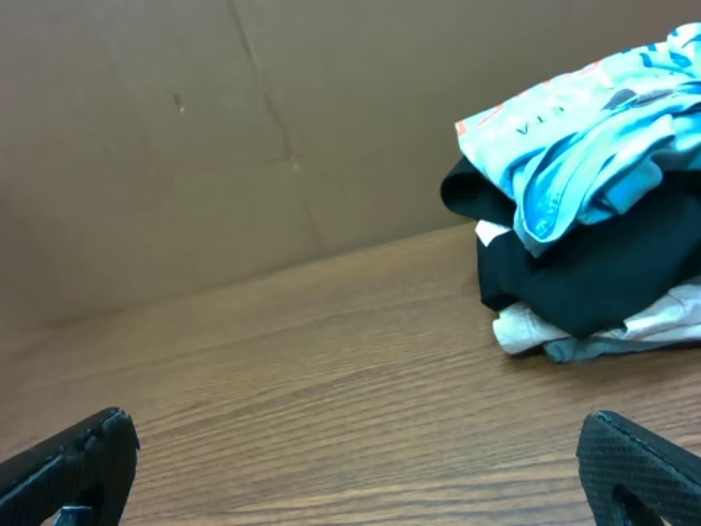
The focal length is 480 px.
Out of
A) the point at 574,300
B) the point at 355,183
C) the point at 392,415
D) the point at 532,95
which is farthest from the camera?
the point at 355,183

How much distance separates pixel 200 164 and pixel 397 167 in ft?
0.81

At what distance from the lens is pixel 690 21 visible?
0.51 metres

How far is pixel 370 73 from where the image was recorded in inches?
21.34

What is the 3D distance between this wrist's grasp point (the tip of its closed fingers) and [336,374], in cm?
32.7

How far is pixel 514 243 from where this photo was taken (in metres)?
0.36

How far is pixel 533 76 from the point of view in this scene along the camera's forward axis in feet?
1.78

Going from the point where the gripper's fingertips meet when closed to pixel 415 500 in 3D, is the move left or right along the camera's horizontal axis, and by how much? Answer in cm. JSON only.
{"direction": "right", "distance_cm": 3.8}

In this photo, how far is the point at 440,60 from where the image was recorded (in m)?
0.54

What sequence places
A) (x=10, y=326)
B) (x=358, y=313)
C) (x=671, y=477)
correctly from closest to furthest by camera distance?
1. (x=671, y=477)
2. (x=358, y=313)
3. (x=10, y=326)

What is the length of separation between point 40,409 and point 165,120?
35.4 cm

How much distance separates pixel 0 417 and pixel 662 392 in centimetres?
63.6

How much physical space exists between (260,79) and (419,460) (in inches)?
17.33

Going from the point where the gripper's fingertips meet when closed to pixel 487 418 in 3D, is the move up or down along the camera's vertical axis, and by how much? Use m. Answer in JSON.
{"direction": "down", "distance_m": 0.072}

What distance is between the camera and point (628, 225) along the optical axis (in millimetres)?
305

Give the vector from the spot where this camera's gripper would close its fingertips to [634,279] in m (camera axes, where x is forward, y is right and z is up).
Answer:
(0.196, 0.176, 0.024)

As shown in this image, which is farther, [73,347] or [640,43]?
[73,347]

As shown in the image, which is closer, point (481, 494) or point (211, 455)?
point (481, 494)

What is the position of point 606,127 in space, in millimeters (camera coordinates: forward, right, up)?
(307, 169, 89)

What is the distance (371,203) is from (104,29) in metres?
0.36

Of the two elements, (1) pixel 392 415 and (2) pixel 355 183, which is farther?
(2) pixel 355 183

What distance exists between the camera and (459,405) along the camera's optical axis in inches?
13.45

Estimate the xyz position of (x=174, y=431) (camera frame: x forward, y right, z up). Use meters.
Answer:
(0.412, -0.153, -0.147)

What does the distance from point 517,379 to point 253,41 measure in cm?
44.2

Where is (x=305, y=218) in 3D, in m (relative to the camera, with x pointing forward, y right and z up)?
(0.630, -0.059, 0.059)

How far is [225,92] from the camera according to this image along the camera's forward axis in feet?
1.81

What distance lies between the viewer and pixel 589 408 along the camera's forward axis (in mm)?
305
